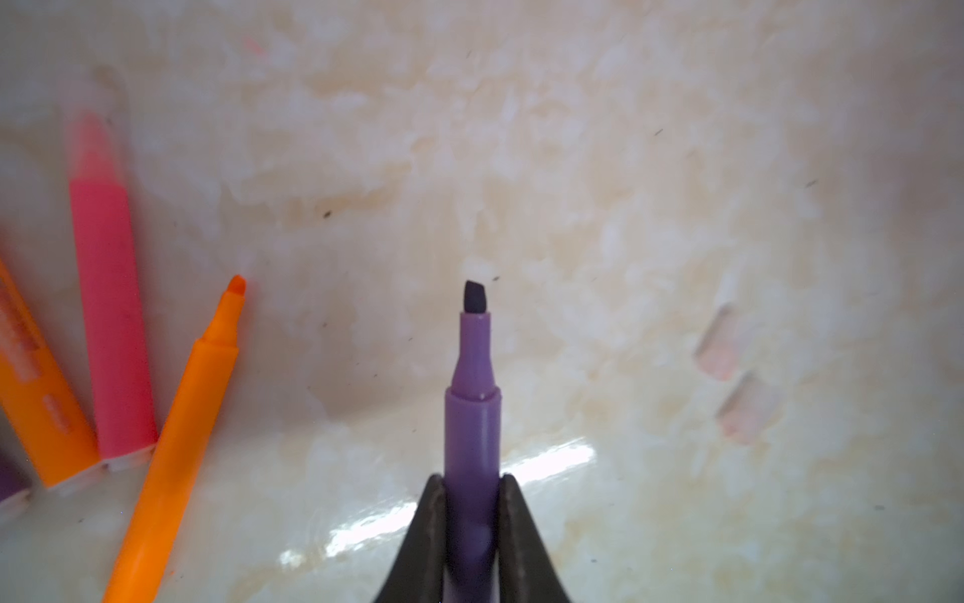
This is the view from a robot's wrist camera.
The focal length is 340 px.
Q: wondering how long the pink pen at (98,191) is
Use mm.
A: 140mm
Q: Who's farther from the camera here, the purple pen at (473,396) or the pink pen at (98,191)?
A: The pink pen
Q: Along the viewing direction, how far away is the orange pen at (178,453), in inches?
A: 4.9in
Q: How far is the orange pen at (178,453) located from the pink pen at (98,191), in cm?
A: 9.4cm
